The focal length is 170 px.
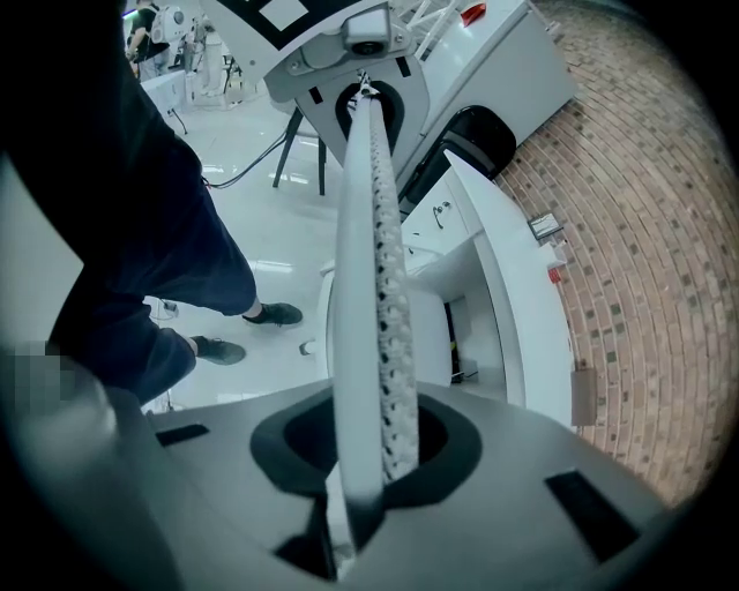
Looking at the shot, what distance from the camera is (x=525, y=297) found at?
346 mm

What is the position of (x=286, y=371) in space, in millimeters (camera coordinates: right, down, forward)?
(-362, 348, 697)

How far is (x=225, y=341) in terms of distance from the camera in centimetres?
63.3

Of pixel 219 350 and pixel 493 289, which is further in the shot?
pixel 219 350

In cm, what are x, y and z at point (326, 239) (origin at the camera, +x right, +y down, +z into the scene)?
(-25.5, -32.6, 101.4)

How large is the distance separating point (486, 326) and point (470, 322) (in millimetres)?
104

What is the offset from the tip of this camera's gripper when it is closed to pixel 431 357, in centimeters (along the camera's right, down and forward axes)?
(20.1, 14.5, 39.5)

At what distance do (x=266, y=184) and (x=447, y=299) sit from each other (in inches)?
56.69

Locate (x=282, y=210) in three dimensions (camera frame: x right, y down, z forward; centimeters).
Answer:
(-53.6, -51.5, 96.2)

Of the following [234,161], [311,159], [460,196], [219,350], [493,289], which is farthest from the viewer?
[311,159]

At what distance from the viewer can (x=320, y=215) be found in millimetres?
1058

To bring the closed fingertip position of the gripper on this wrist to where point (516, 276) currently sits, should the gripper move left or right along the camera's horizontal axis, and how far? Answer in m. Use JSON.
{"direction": "right", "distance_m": 0.381}

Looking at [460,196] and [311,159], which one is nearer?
[460,196]

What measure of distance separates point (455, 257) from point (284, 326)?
78.3 cm

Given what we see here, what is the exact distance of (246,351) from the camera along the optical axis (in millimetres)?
657

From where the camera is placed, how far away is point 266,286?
78.9 centimetres

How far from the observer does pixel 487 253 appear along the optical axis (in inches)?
16.68

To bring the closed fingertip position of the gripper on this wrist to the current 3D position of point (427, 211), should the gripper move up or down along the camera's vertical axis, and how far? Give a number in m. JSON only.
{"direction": "up", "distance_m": 0.390}

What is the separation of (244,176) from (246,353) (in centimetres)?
117.6

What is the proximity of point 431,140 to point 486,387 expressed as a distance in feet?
3.912

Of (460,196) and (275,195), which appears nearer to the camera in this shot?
(460,196)

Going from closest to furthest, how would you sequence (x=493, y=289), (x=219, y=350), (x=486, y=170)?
(x=493, y=289), (x=219, y=350), (x=486, y=170)

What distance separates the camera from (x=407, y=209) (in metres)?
0.987

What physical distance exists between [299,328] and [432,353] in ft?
1.958

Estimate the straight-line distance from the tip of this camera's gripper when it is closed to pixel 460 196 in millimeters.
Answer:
635

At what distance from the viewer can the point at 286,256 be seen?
2.893 ft

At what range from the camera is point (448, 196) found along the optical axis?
55.2cm
